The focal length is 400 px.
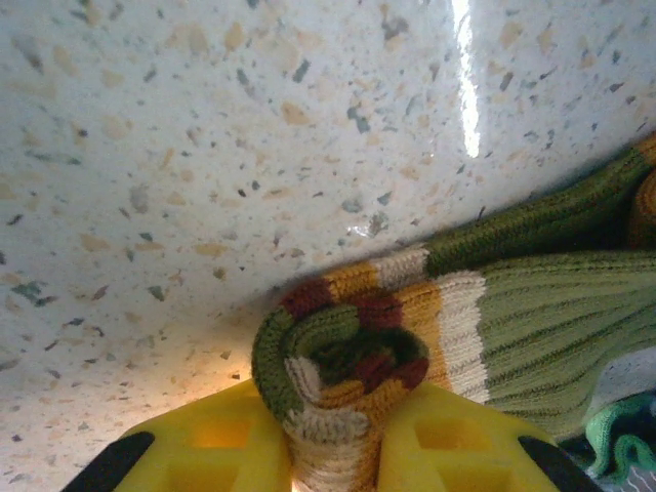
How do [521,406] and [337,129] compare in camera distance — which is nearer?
[337,129]

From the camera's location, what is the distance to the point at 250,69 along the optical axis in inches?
2.02

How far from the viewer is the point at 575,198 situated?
8.3 cm

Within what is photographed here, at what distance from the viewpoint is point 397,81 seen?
5.9cm

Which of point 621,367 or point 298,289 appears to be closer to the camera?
point 298,289

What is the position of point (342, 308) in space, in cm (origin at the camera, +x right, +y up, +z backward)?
(0.3, -1.2, -7.5)

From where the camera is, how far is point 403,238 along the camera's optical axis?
0.08 meters

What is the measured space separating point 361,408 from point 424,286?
27 millimetres

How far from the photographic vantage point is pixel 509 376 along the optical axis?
0.358 ft

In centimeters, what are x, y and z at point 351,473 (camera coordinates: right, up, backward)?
(0.4, -4.1, -7.1)

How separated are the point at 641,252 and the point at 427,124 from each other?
0.219 ft

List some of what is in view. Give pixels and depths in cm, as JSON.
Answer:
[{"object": "olive sock", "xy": [543, 328], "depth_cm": 10.1}, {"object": "speckled table", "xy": [154, 155], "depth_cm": 5.4}]

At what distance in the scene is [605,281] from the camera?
9.3 centimetres

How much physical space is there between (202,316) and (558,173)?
0.254 feet

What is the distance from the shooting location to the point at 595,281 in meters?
0.09

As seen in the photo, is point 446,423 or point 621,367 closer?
point 446,423

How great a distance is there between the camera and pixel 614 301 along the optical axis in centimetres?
10.6
